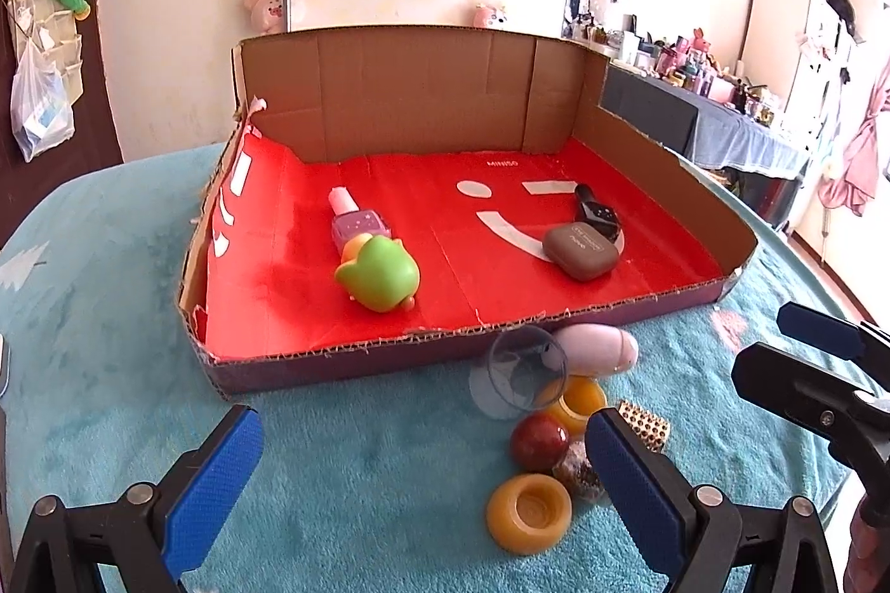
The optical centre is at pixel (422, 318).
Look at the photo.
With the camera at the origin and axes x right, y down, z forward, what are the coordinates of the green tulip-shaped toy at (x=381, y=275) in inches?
(-0.8, -0.5, 8.1)

